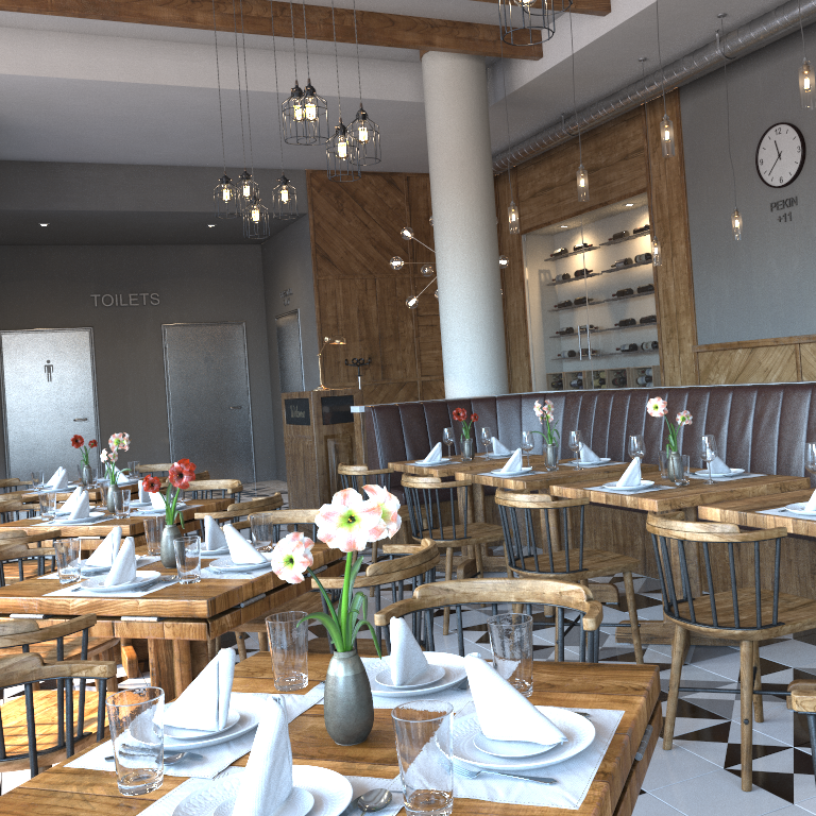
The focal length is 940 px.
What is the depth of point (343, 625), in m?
1.383
